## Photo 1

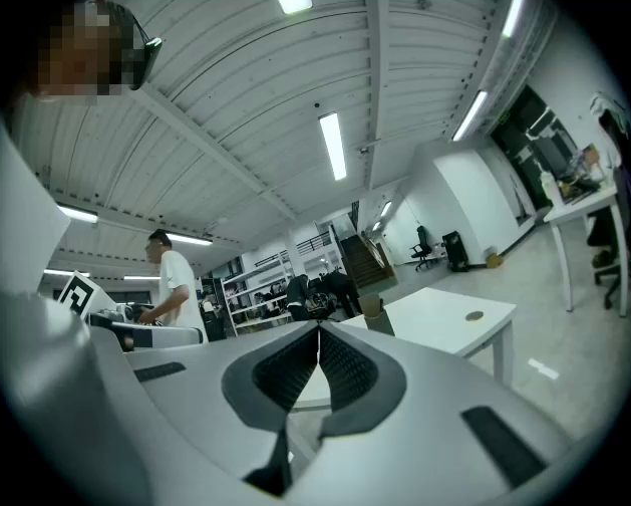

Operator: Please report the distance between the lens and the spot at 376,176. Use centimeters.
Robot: The depth is 328 cm.
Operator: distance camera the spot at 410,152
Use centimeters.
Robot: Looks like 265 cm.
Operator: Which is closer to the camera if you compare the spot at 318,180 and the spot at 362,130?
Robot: The spot at 362,130 sits closer.
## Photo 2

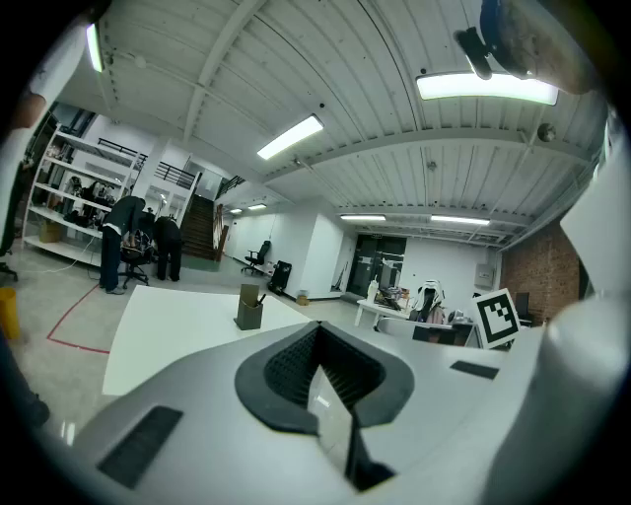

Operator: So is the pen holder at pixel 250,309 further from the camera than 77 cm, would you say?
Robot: no
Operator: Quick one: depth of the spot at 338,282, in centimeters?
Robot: 510 cm, roughly.
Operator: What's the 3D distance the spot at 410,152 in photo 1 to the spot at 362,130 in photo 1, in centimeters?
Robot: They're about 158 cm apart.
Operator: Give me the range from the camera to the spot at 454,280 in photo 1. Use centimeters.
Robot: That's 238 cm.
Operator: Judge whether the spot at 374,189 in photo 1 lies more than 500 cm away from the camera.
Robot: no
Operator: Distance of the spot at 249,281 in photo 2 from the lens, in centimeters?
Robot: The depth is 373 cm.
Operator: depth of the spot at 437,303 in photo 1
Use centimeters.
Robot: Roughly 51 cm from the viewpoint.
